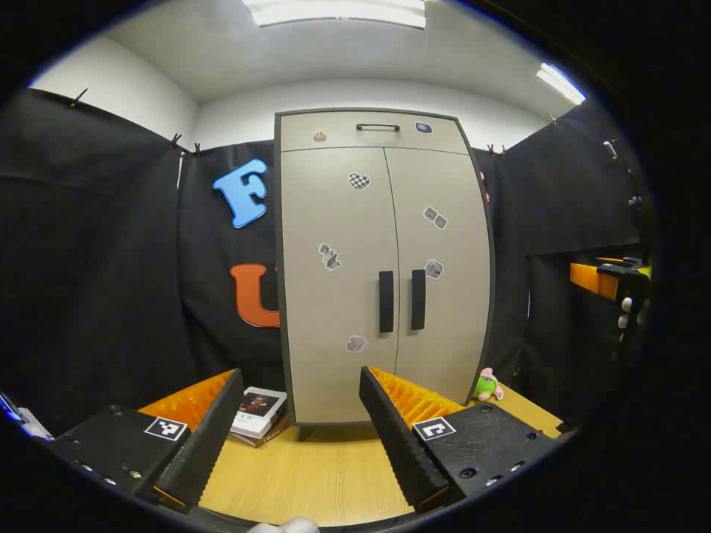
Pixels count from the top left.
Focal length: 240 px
- Compared with the surface at 472,185, is the surface at 203,343 closer to the camera? Return a boolean.
- false
- Need to know if the surface at 378,129 is further from the camera than the surface at 252,349. Return a boolean.
- false
- which is nearer, the surface at 159,157 or the surface at 220,141
- the surface at 159,157
- How far away from the viewer does the surface at 494,177 sit? No need to be exact.
- approximately 98 centimetres
- The surface at 472,185 is how far from the surface at 494,177? No need to be exact.
- approximately 64 centimetres
